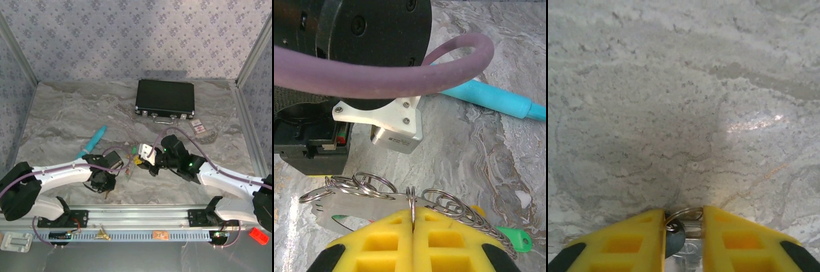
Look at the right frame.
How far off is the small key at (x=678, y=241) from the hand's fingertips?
0.9 cm
